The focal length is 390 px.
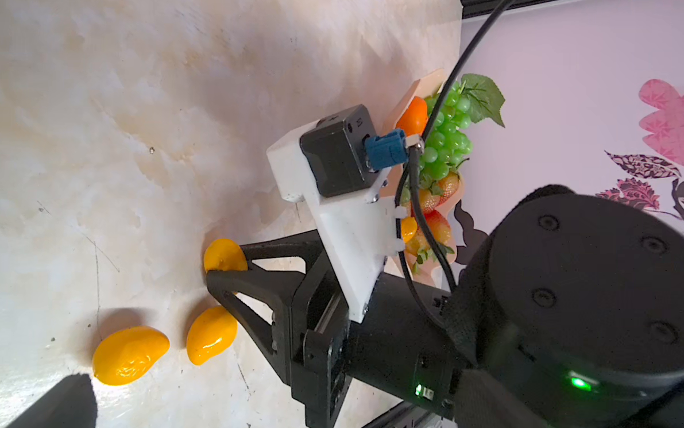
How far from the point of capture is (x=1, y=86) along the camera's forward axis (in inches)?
5.32

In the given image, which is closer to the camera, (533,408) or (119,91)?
(533,408)

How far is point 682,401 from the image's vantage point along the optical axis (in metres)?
0.134

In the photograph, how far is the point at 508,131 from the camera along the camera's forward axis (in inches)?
33.74

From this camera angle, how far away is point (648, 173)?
0.765 metres

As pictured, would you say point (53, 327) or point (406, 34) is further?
point (406, 34)

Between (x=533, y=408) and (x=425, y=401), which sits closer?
(x=533, y=408)

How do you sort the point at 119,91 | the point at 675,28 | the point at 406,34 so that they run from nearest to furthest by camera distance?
the point at 119,91 → the point at 406,34 → the point at 675,28

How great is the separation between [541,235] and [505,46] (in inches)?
33.38

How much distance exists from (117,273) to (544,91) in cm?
86.5

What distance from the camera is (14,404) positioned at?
0.153 metres

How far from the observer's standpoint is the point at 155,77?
201mm

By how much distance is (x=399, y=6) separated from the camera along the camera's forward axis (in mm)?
522

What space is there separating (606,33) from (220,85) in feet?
2.743

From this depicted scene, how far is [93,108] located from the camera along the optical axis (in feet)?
0.560

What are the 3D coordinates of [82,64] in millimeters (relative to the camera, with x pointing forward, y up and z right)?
(163, 68, -127)

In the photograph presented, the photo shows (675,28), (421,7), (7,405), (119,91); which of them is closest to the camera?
(7,405)

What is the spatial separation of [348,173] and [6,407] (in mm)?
179

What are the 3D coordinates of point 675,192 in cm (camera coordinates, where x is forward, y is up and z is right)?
(74.9, 3.9, 53.3)

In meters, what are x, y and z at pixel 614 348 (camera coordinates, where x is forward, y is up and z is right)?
(0.127, -0.034, 0.073)

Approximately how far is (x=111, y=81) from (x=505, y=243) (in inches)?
7.53

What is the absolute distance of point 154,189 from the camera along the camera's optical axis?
20.7cm

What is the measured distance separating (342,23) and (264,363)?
0.310 meters
